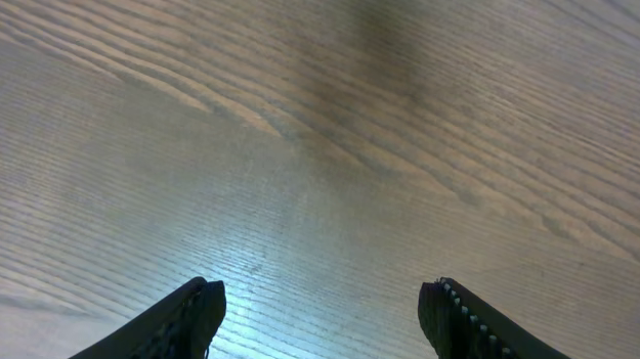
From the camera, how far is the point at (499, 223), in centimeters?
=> 28.6cm
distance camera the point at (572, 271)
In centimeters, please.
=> 28.9cm
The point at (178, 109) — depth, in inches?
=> 10.6in
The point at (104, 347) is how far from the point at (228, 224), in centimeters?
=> 21.3cm
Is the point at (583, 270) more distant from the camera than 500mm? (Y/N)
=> N
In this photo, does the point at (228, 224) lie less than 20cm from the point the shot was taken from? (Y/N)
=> N
